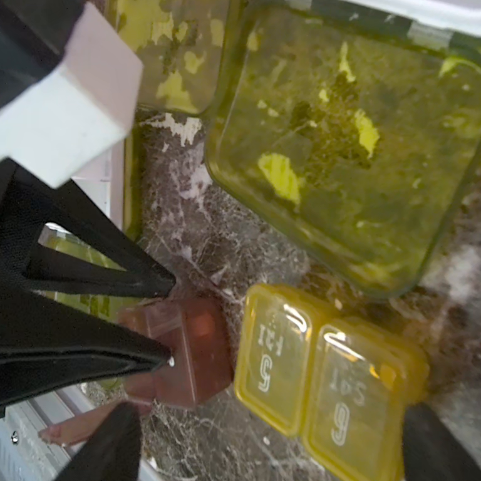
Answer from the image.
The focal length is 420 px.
> Could you tell me how long the yellow box located at column 285, row 315 is in the real world in cm?
4 centimetres or so.
